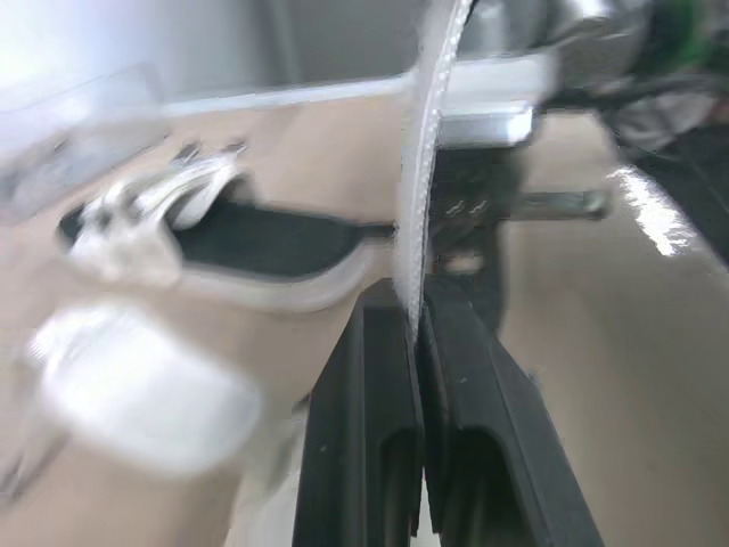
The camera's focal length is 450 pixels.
- lens-to-point at column 411, row 228 distance (metres): 0.08
- lens-to-point at column 10, row 176 distance (metres): 0.47
- lens-to-point at column 623, row 22 distance (metres): 0.23
- lens-to-point at column 141, row 204 distance (metres): 0.28
- lens-to-point at column 434, row 353 distance (metres): 0.07
- lens-to-point at column 113, row 231 distance (metres): 0.29
- depth of the point at column 170, row 253 (metres): 0.28
- Distance (the point at column 10, row 176, the point at column 141, row 204) (metres): 0.30
